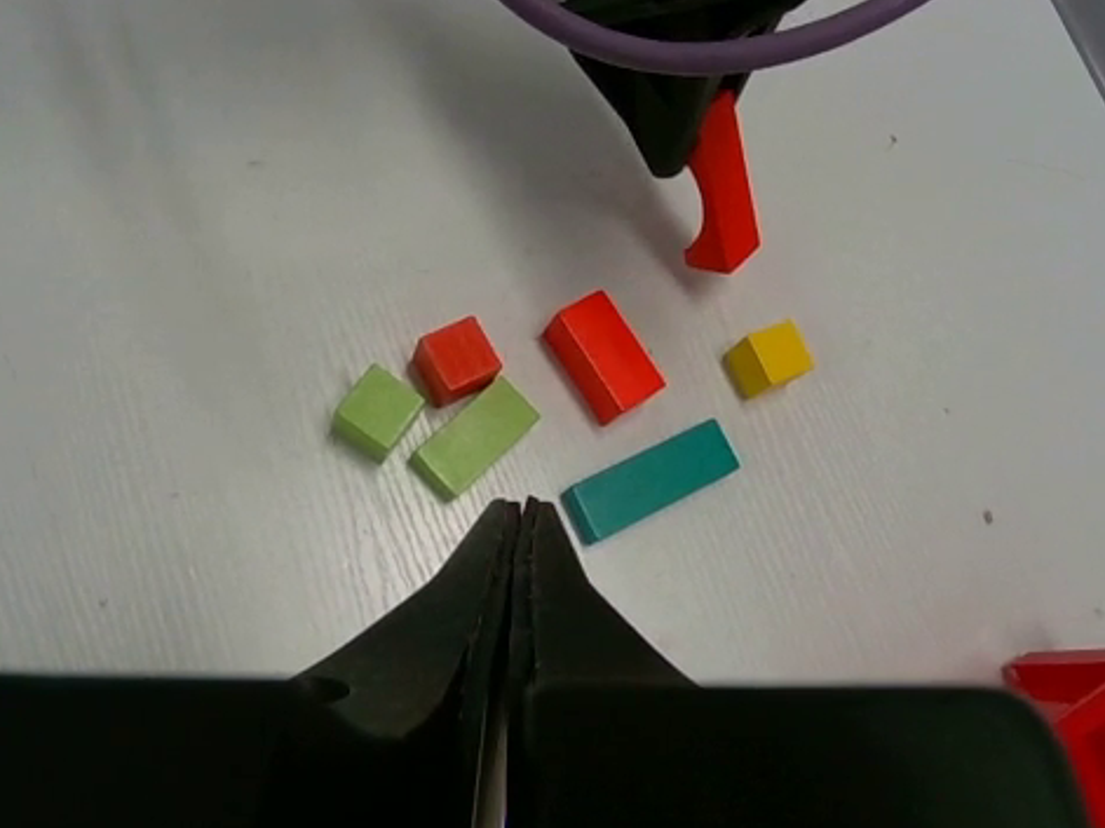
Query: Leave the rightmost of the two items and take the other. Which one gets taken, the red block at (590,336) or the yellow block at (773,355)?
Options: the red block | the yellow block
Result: the red block
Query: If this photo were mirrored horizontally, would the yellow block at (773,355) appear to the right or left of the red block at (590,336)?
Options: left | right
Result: left
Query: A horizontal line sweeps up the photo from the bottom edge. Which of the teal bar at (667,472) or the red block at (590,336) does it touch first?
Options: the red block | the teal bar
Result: the teal bar
